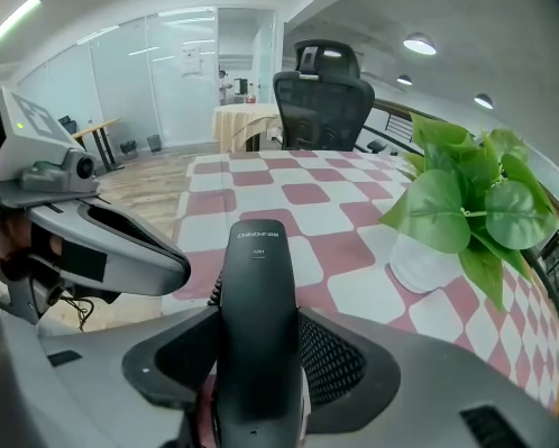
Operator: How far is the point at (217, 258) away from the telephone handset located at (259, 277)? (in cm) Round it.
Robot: roughly 11 centimeters
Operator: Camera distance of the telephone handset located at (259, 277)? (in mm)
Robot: roughly 107 millimeters
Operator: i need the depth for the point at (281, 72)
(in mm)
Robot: roughly 659 millimeters
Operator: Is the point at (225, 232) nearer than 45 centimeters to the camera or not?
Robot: yes
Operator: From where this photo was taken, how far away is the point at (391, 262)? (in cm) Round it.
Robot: roughly 21 centimeters
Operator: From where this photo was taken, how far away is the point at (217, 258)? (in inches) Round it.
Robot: roughly 8 inches
